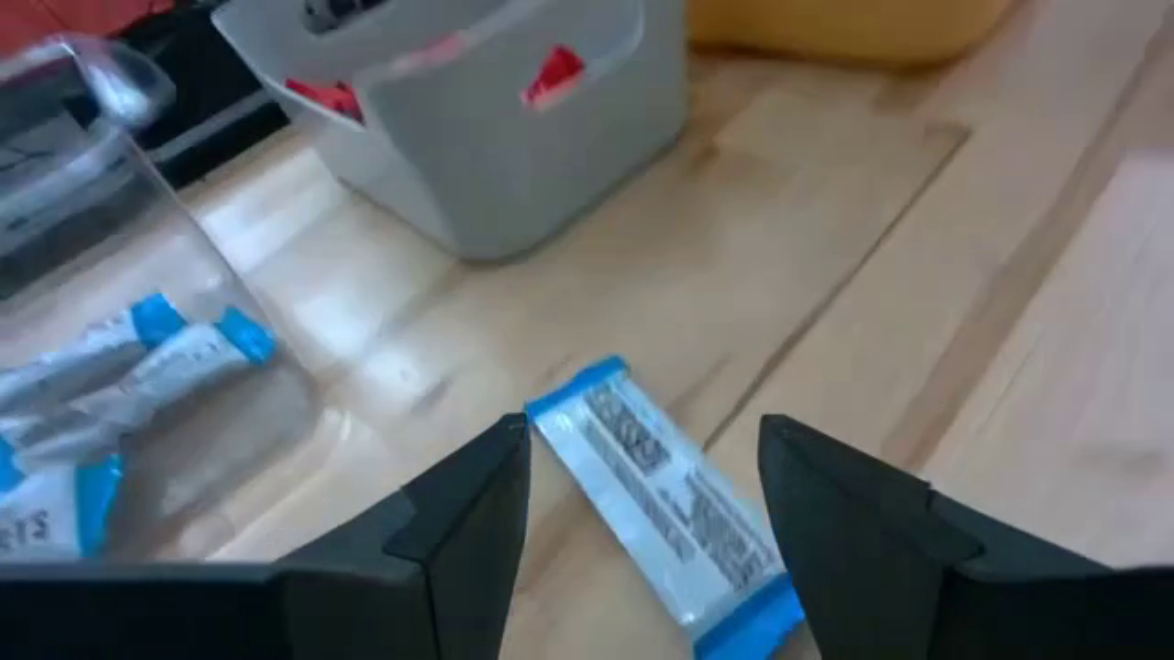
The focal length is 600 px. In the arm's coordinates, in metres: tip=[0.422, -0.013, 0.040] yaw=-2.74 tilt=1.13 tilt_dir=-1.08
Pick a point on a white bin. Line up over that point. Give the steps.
White bin: pixel (487, 167)
Where the gripper would land: (666, 523)
Gap right in the image ≈ -0.046 m
Gap up in the image ≈ 0.115 m
Image right, in the arm's axes = (cos(yaw), sin(yaw)) = (cos(-2.74), sin(-2.74)) = (-0.920, -0.391)
Image up, in the arm's axes = (-sin(yaw), cos(yaw)) = (0.391, -0.920)
Move = gap right * image right + gap up * image up = -0.046 * (-0.920, -0.391) + 0.115 * (0.391, -0.920) = (0.087, -0.088) m
Goal = tip + move = (0.422, -0.013) + (0.087, -0.088) = (0.509, -0.101) m
Distance to move = sqrt(0.087^2 + (-0.088)^2) = 0.124 m
Lined up before the move (within 0.02 m)? 0.124 >= 0.02, so no
